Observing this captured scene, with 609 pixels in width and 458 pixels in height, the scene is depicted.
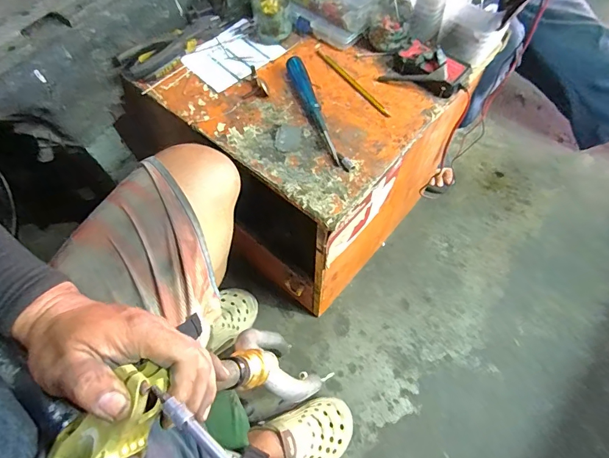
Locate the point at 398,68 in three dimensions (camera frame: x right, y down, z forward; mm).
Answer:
(147, -251, 636)

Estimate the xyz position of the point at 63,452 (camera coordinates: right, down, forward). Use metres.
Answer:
(-0.158, 0.147, 0.257)

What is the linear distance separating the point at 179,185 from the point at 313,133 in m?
0.217

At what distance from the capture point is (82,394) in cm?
24.6

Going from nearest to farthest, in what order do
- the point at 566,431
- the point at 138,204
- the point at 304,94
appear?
the point at 138,204, the point at 304,94, the point at 566,431

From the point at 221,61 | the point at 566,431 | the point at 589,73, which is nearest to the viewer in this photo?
the point at 221,61

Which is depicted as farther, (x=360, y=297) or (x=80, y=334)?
(x=360, y=297)

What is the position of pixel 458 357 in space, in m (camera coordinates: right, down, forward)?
(0.352, 0.295, 0.904)

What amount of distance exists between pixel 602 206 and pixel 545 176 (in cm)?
16.5

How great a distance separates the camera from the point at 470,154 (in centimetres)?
114.2

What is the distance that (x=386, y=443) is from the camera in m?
0.824

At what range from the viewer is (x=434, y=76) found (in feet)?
1.983

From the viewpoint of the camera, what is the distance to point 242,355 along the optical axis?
1.521 ft

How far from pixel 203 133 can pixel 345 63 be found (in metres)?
0.261

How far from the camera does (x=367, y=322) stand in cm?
93.7

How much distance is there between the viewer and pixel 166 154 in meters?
0.504

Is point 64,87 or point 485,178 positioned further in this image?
point 485,178

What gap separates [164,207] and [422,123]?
38.7 centimetres

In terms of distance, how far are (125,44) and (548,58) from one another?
1.002 m

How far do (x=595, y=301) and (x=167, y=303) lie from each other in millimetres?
978

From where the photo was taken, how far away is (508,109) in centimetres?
125.2

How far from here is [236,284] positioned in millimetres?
957

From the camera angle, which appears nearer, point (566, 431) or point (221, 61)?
point (221, 61)
